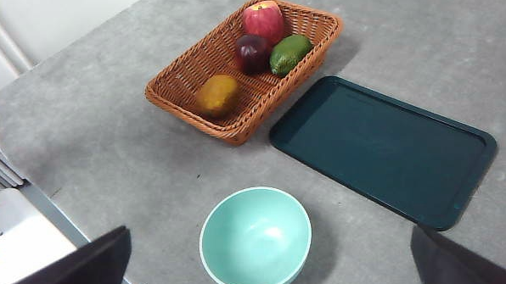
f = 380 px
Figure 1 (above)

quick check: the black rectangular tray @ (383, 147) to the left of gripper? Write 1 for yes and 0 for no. 0
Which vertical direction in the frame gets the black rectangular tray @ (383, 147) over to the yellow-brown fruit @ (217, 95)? up
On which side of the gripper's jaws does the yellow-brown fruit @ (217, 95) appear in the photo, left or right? left
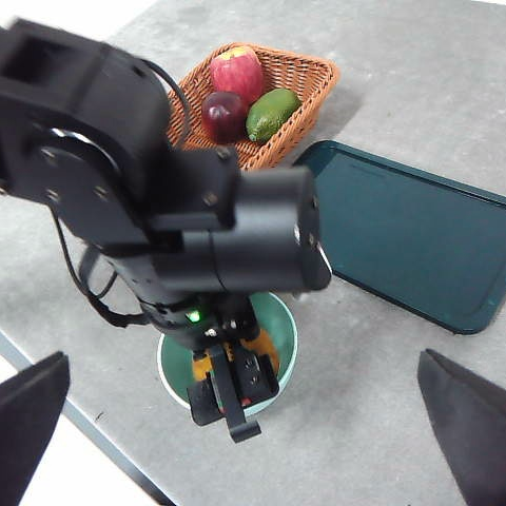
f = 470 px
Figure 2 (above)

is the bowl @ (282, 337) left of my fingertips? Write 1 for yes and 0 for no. 0
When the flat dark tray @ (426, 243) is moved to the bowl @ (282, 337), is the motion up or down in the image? down
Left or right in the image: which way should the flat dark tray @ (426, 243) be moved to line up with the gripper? left
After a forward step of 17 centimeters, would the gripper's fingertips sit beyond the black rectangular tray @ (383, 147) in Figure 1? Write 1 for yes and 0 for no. 0
